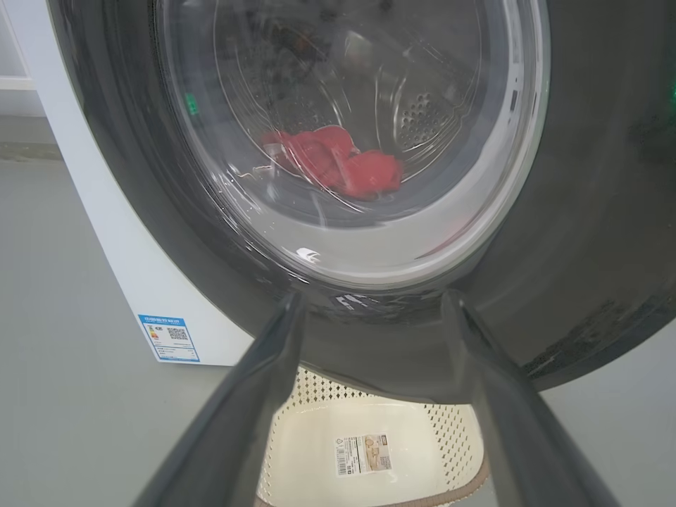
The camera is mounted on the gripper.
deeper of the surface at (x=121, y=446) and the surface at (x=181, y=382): The surface at (x=181, y=382).
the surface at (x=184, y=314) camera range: 505 millimeters.
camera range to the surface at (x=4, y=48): 905 millimeters.
